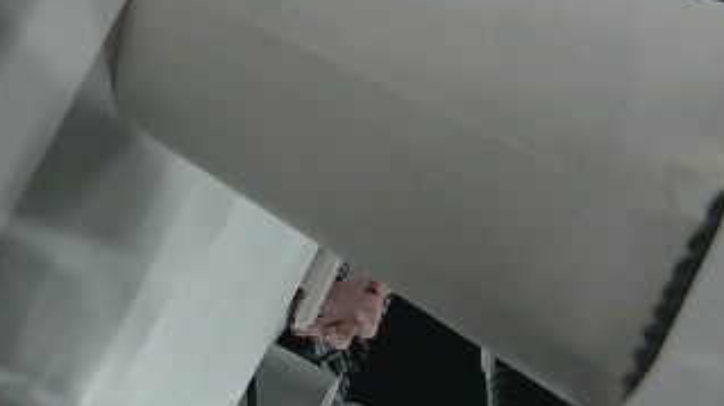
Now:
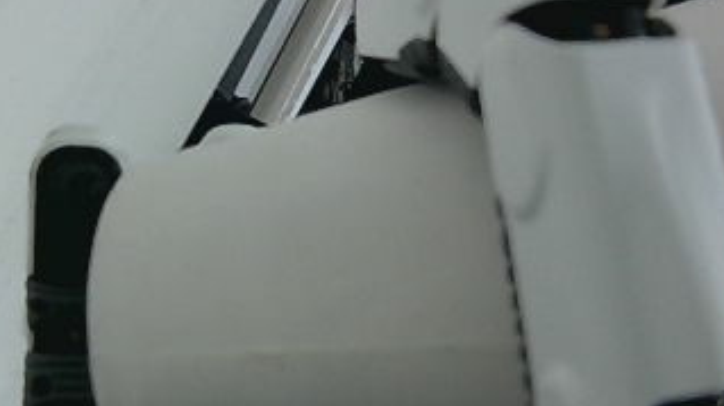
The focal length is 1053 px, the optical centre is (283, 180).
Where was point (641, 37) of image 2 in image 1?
on the gripper
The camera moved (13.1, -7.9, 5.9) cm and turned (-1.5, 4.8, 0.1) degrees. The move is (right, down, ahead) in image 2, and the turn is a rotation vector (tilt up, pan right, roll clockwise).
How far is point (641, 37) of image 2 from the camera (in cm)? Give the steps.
In image 1: it moves with the camera, so can't triangulate
Depth: about 9.4 cm
